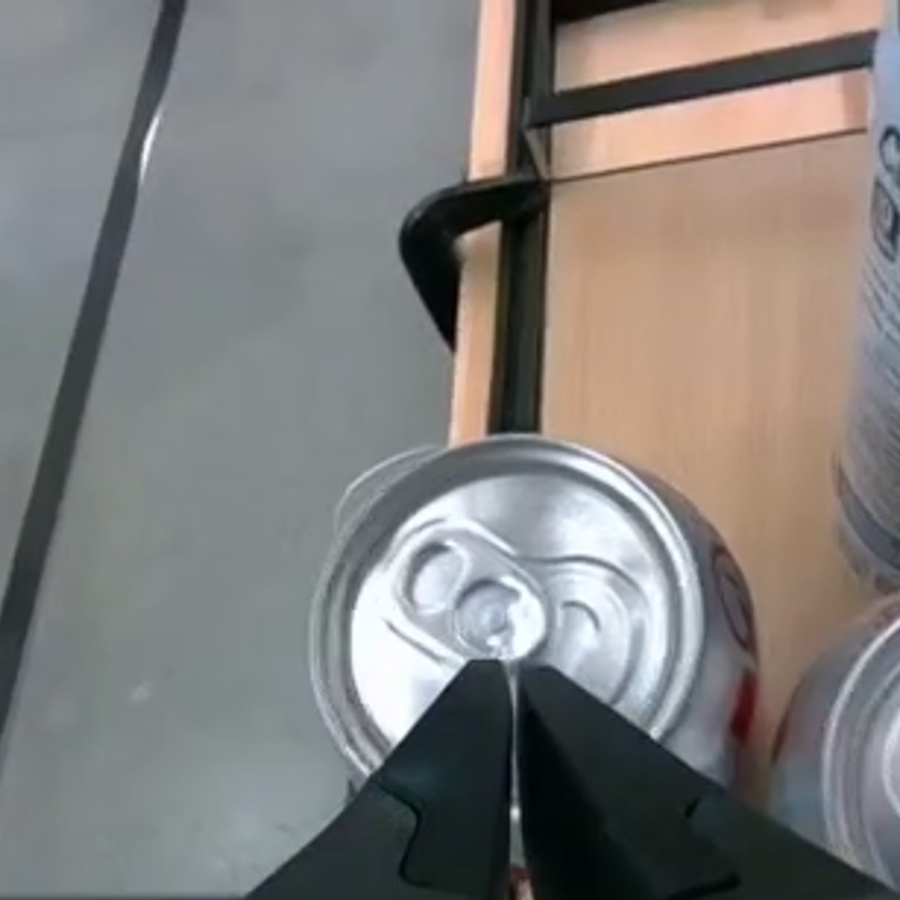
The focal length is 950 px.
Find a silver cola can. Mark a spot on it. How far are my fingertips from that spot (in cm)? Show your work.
Where the fingertips would meet: pixel (512, 702), depth ≈ 11.0 cm
Silver cola can: pixel (523, 555), depth ≈ 12.3 cm
Ahead = object depth - fingertip depth = 12.3 - 11.0 = 1.3 cm
Right of the fingertips ≈ 0.3 cm
Down from the fingertips ≈ -1.7 cm
Straight-line distance = √(ahead² + right² + down²) = √(1.3² + 0.3² + (-1.7)²) = 2.2 cm
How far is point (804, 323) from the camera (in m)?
0.26
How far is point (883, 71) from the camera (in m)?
0.10
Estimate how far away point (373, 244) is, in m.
1.60
